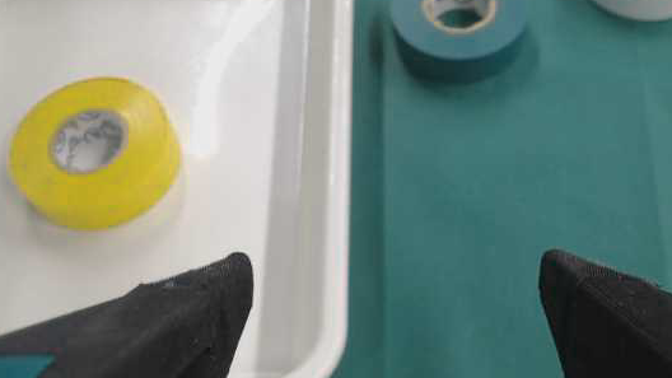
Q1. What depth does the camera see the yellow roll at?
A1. 387 mm.

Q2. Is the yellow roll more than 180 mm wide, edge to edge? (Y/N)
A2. N.

